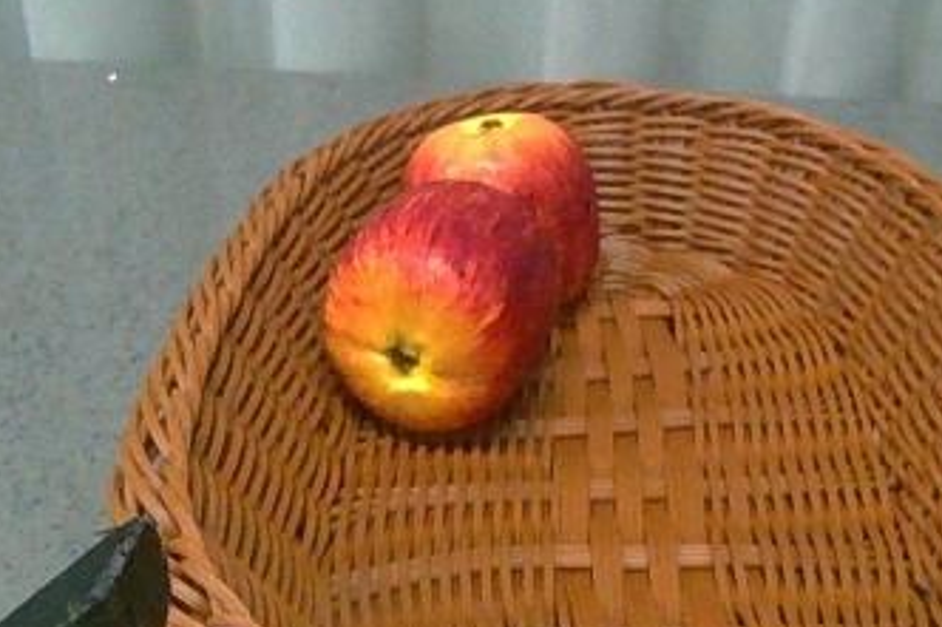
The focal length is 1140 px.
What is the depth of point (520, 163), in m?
0.365
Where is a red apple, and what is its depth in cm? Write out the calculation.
Location: (517, 154)
Endpoints: (446, 126), (598, 241)
Size in pixels = √((598 − 446)² + (241 − 126)²) = 191 px
Real size ≈ 6.4 cm
Depth = focal length × real size ÷ size in pixels = 1140 × 6.4 ÷ 191 = 38.2 cm
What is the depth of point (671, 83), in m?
0.690
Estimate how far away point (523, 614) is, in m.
0.279
